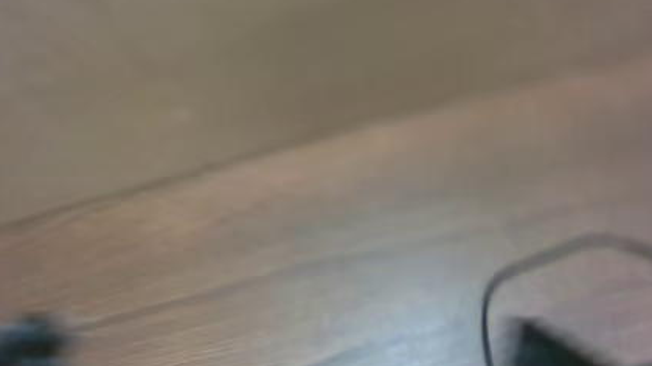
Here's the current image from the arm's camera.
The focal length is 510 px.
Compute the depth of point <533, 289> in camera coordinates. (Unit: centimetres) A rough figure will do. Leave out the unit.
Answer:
51
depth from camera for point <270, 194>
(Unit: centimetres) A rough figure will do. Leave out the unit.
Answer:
61
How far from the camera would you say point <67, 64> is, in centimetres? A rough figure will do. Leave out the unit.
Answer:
46
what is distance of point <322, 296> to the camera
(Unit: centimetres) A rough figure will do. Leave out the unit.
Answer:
54
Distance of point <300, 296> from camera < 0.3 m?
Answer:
Nope.
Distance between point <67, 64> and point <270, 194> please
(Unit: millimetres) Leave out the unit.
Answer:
266
